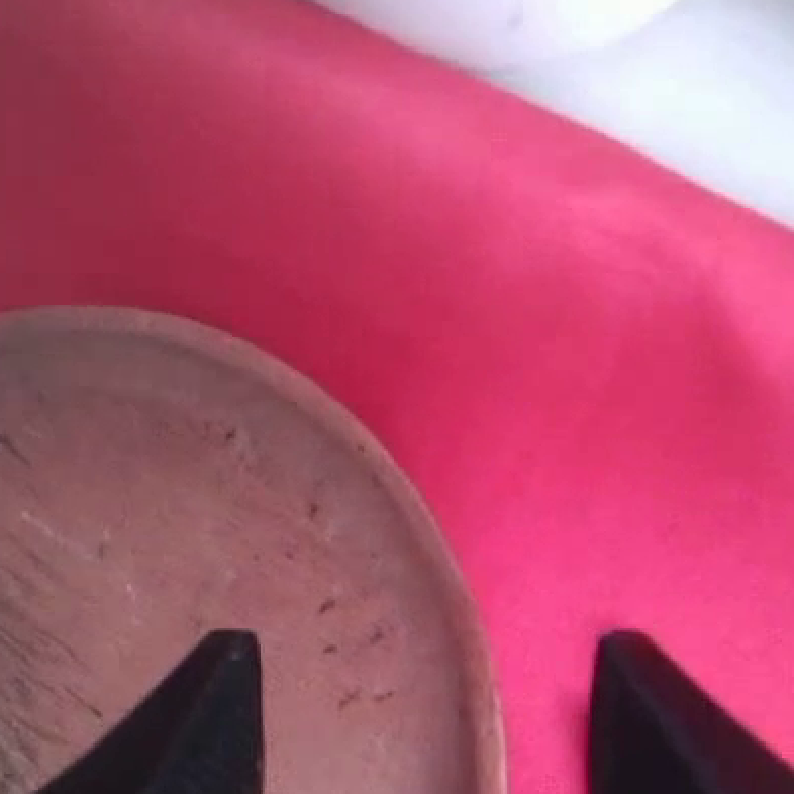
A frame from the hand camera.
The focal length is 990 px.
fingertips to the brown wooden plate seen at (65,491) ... 6.1 cm to the left / 0.1 cm up / 5.8 cm forward
